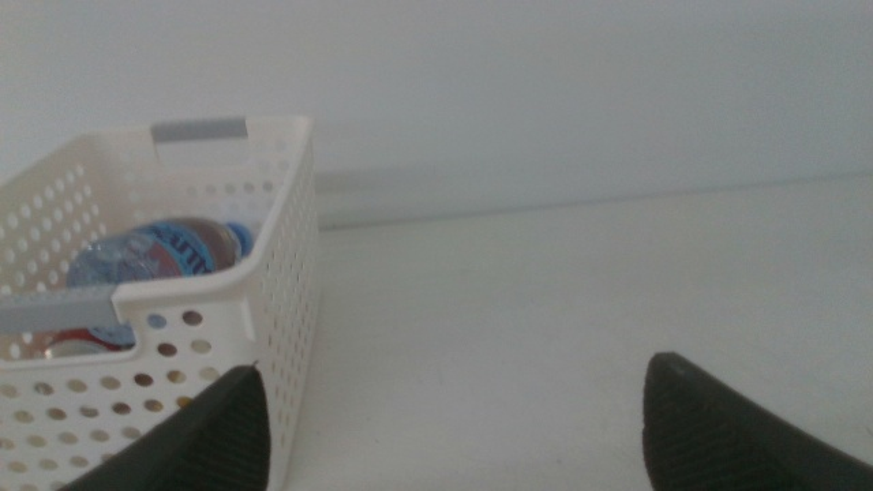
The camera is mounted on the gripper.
As far as I can tell, the bottle @ 178,246 is thirty-seven centimetres from the camera.
The horizontal offset in the image from the tool tip to the bottle @ 178,246 is sixteen centimetres to the left.
